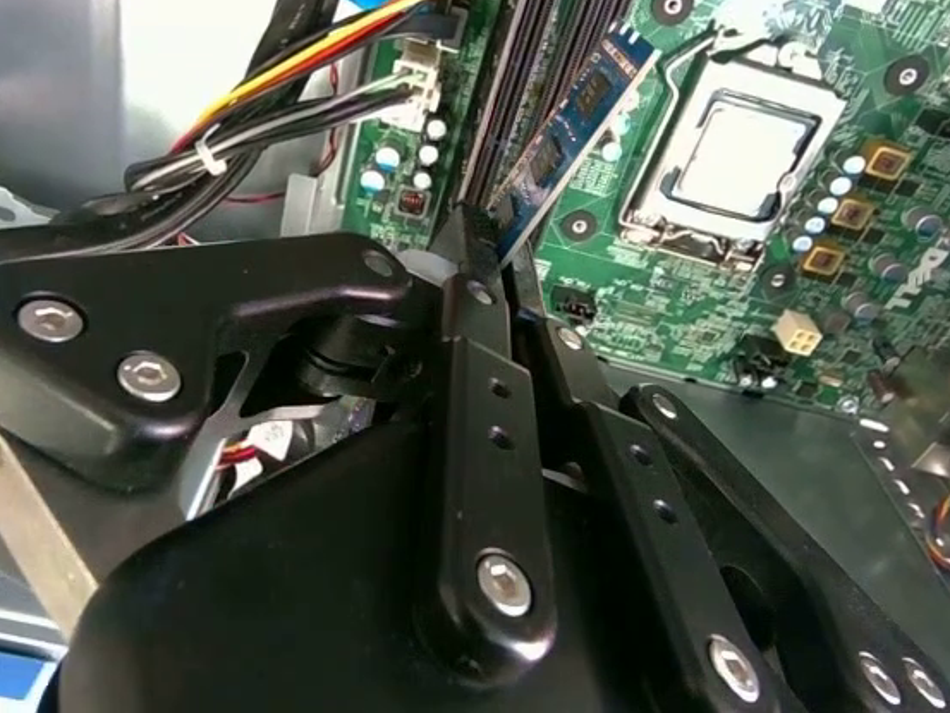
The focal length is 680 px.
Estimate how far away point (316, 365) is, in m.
0.113
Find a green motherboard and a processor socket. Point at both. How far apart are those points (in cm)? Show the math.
Green motherboard: at (842, 9), depth ≈ 19.3 cm
Processor socket: at (744, 138), depth ≈ 21.0 cm
Gap in the image plane ≈ 3.9 cm
Depth gap = 21.0 - 19.3 = 1.7 cm
Distance = √(gap in the image plane² + depth gap²) = √(3.9² + 1.7²) = 4.3 cm
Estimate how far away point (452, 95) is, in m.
0.213
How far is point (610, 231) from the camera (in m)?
0.236
